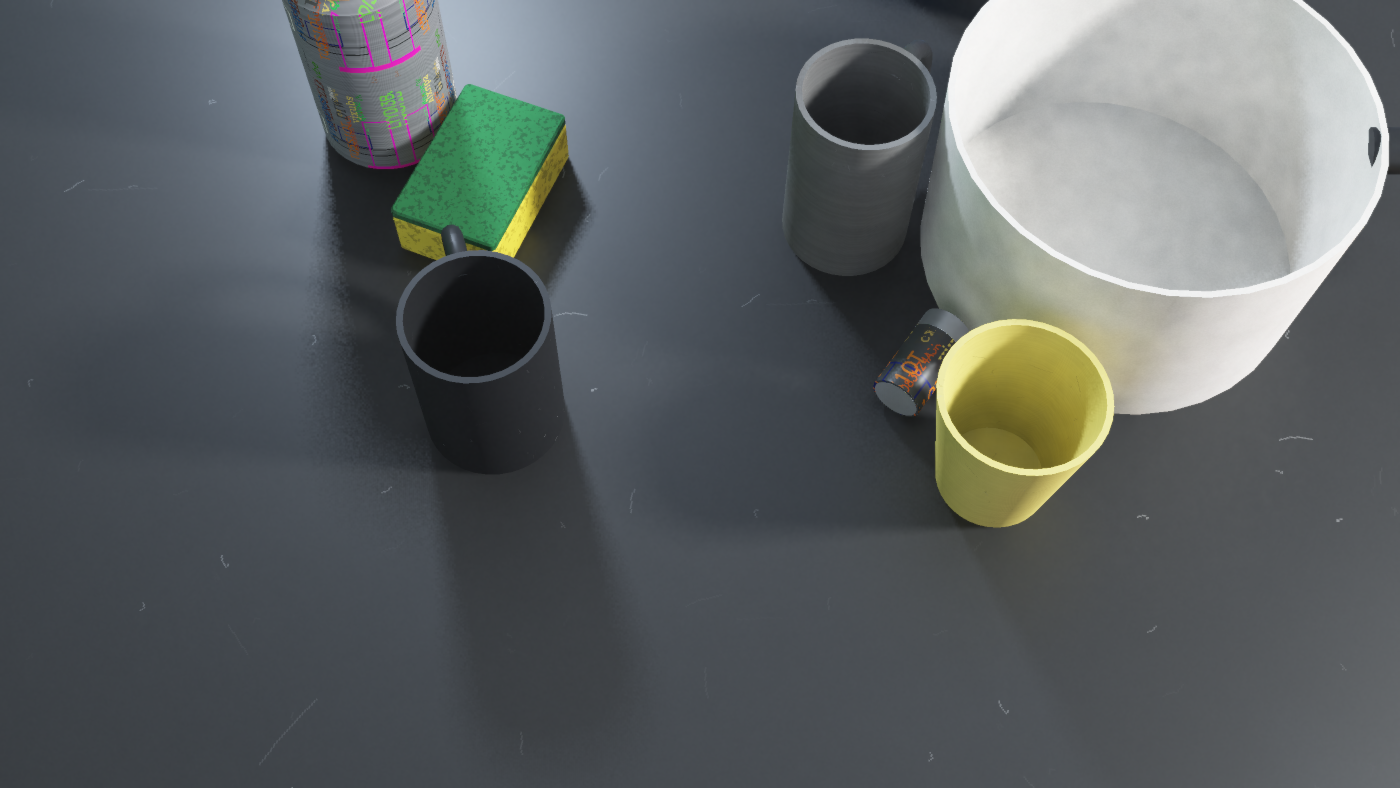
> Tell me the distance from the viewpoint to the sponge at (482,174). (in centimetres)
78.4 cm
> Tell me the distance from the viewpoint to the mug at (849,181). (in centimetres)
72.7 cm
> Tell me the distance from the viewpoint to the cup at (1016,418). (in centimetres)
74.4 cm
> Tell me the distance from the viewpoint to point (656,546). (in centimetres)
72.7 cm
